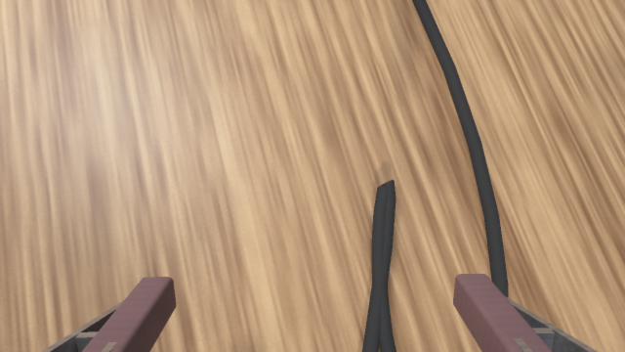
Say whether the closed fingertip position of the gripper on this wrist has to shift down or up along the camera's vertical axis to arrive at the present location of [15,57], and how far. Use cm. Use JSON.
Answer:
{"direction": "up", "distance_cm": 7.6}

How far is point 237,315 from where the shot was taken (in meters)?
0.131

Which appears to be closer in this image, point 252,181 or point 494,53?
point 252,181

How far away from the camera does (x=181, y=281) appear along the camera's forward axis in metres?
0.132

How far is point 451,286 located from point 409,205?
34mm

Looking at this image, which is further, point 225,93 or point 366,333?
point 225,93

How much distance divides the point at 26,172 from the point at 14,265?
33 millimetres

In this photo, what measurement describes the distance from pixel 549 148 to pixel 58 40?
212mm

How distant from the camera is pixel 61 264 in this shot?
5.12 inches

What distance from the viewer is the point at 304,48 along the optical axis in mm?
164

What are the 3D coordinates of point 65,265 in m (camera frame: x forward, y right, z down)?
(0.130, -0.086, 0.031)

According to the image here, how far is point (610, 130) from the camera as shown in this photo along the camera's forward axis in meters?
0.168

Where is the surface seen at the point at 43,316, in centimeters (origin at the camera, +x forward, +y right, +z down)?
(12.5, -9.0, 4.7)

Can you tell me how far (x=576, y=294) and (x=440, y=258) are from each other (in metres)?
0.055

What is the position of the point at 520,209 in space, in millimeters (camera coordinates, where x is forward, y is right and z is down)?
(153, 85, 14)

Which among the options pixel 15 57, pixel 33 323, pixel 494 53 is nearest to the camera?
pixel 33 323

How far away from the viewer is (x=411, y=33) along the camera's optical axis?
172 millimetres

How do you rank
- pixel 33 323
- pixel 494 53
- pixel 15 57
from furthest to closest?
pixel 494 53, pixel 15 57, pixel 33 323

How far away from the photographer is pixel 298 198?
0.145 m

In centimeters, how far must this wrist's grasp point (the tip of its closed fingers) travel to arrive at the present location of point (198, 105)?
9.3

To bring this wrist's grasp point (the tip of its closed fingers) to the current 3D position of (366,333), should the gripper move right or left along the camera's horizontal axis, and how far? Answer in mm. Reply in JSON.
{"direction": "right", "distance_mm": 18}

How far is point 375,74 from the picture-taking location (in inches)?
6.45

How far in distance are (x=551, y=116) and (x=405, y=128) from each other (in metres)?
0.068

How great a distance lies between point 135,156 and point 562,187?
174mm

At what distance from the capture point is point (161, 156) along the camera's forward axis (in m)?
0.144

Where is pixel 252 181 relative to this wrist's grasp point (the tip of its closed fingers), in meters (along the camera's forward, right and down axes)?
(0.051, -0.024, -0.027)
